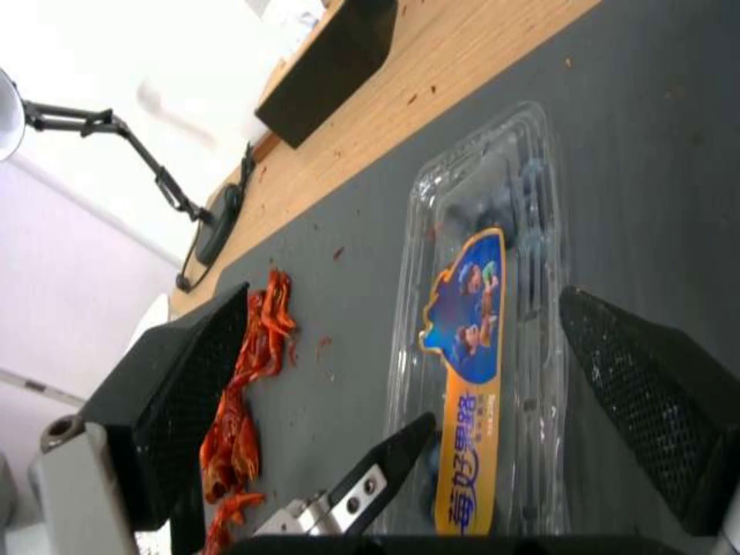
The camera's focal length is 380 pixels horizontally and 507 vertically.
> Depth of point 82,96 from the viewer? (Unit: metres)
0.815 m.
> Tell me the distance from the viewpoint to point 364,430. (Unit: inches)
11.0 in.
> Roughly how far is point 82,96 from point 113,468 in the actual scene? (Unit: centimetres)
100.7 cm.
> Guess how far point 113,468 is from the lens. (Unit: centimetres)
7.0 cm.
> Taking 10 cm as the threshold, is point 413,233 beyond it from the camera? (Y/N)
Y.
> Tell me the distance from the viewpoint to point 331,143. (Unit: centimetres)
53.2 cm.
